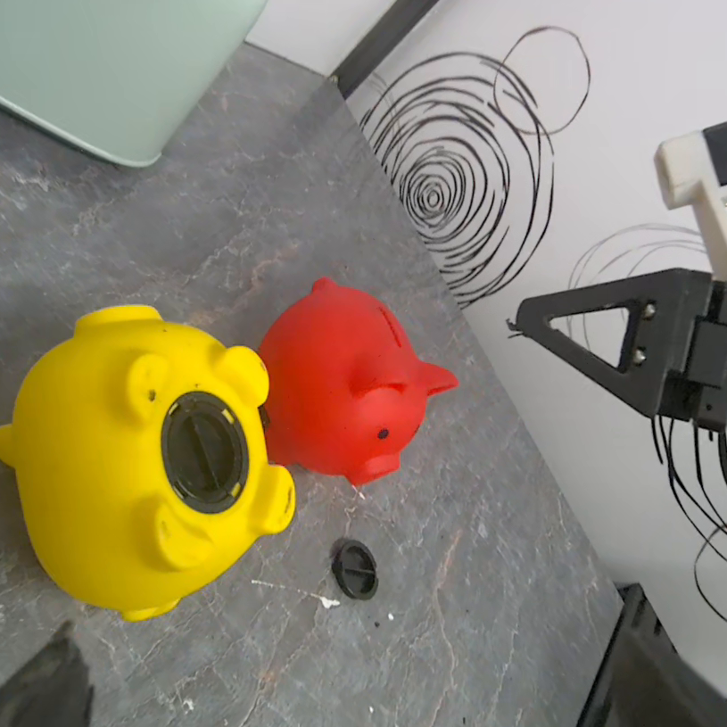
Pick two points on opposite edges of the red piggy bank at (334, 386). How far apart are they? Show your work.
Actual size ≈ 11.0 cm
Opposite edges: (264, 337), (409, 440)
Size in pixels = √((409 − 264)² + (440 − 337)²) = 178 px
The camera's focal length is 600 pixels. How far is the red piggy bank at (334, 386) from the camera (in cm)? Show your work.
Depth = focal length × actual size / size in pixels = 600 × 11.0 / 178 = 37.1 cm
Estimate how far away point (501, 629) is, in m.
0.478
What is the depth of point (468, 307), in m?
0.803
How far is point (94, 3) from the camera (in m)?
0.323
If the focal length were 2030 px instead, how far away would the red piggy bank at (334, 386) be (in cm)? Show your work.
Depth = focal length × actual size / size in pixels = 2030 × 11.0 / 178 = 125.4 cm
